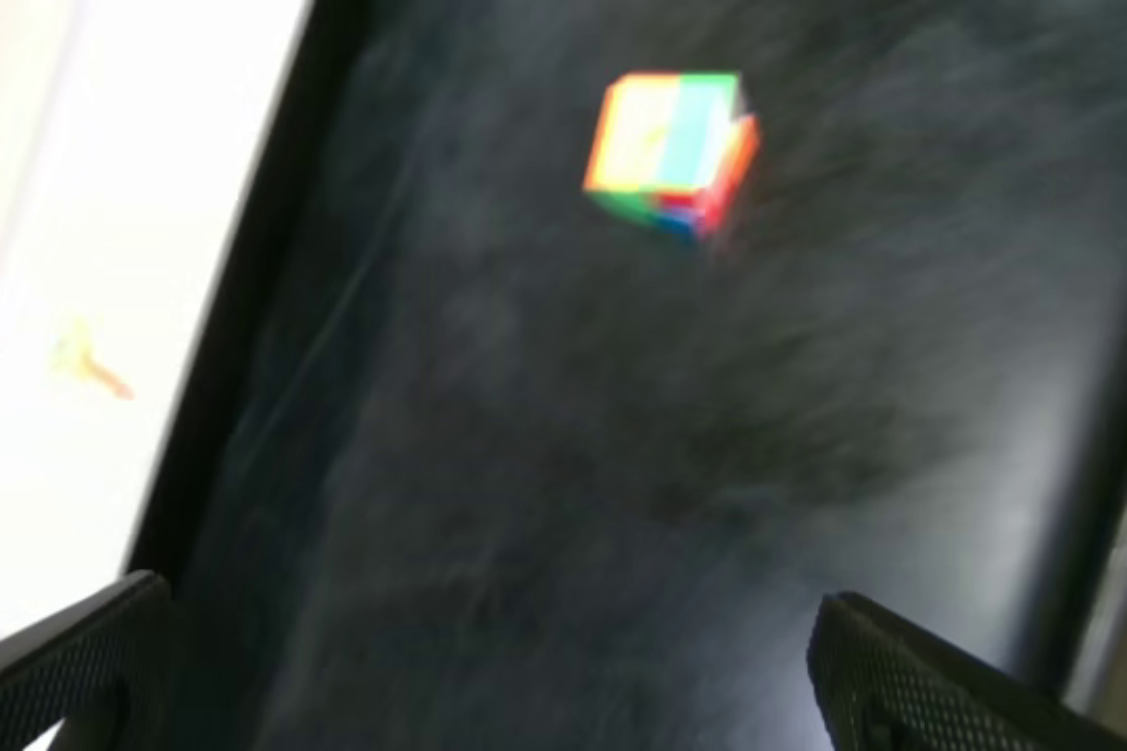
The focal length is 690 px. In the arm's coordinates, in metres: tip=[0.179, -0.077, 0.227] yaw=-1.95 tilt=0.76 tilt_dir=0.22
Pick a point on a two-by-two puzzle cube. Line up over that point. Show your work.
Two-by-two puzzle cube: pixel (679, 134)
Going straight down, the gripper lands at: (749, 509)
Offset right in the image ≈ -0.020 m
Offset up in the image ≈ 0.155 m
Image right, in the arm's axes = (cos(yaw), sin(yaw)) = (cos(-1.95), sin(-1.95)) = (-0.370, -0.929)
Image up, in the arm's axes = (-sin(yaw), cos(yaw)) = (0.929, -0.370)
Move = offset right * image right + offset up * image up = -0.020 * (-0.370, -0.929) + 0.155 * (0.929, -0.370) = (0.151, -0.039) m
Goal = tip + move = (0.179, -0.077) + (0.151, -0.039) = (0.330, -0.116) m
Distance to move = sqrt(0.151^2 + (-0.039)^2) = 0.156 m
Already lined up (within 0.02 m)? 0.156 >= 0.02, so no
